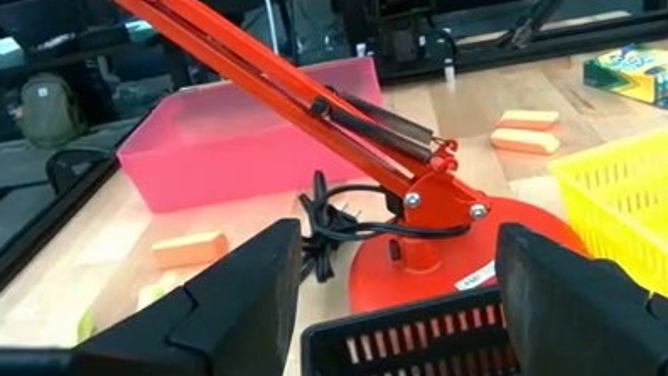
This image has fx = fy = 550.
further back: pixel (86, 322) or pixel (314, 31) ... pixel (314, 31)
depth at pixel (520, 208) ... 38.5 centimetres
pixel (527, 177) depth from viewpoint ... 47.1 centimetres
distance from camera to pixel (567, 319) ... 7.9 centimetres
